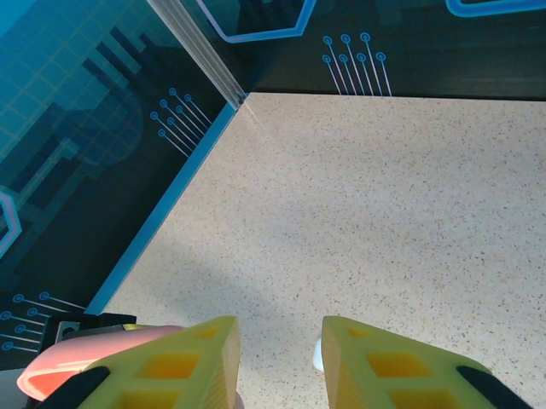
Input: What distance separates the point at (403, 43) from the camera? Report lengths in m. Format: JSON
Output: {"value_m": 0.521}
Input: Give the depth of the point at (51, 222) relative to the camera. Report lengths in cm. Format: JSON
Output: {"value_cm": 65.9}
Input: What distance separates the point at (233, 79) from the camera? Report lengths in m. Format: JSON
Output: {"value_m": 0.857}
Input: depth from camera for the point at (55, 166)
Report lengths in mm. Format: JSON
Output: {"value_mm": 641}
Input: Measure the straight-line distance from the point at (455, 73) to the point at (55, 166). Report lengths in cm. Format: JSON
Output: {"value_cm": 73.1}
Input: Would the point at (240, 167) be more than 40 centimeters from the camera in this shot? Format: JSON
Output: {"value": true}
